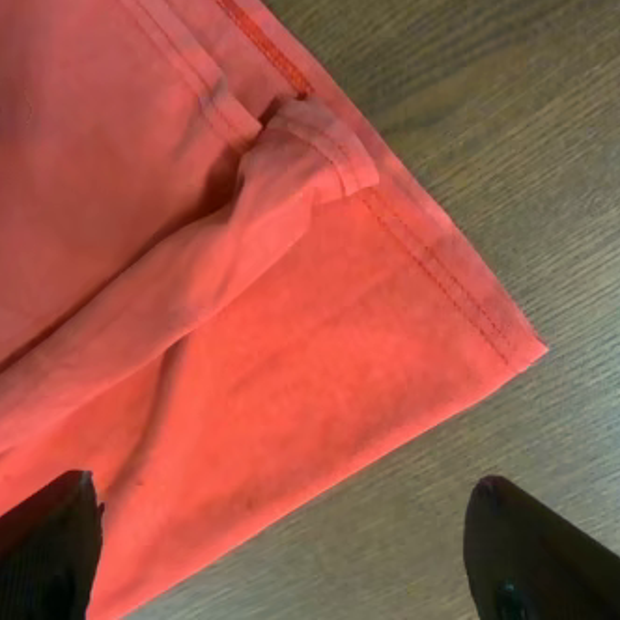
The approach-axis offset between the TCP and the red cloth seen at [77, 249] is 184 mm.
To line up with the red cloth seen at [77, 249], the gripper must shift left.
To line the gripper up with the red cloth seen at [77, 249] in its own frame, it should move 94 mm to the left and 30 mm down.
